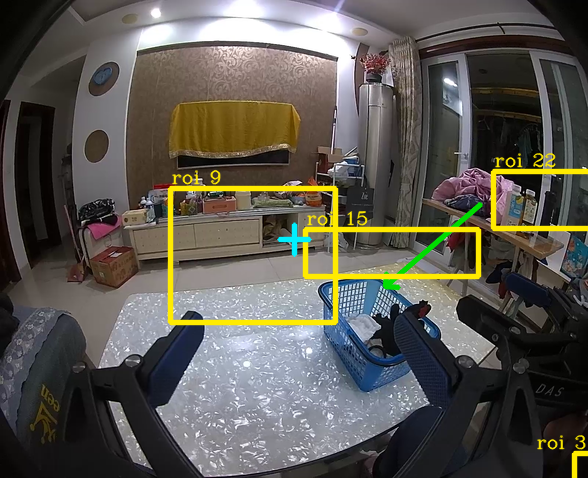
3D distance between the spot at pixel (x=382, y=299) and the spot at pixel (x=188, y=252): 5.2 feet
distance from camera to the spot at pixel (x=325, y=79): 6.1 feet
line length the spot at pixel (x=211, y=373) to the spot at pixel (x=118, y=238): 5.9 feet
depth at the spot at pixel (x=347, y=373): 1.4 feet
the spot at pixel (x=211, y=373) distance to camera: 1.3 feet
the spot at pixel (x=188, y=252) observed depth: 5.5 feet
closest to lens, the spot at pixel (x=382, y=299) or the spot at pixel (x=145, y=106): the spot at pixel (x=382, y=299)
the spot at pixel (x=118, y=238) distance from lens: 5.0 feet
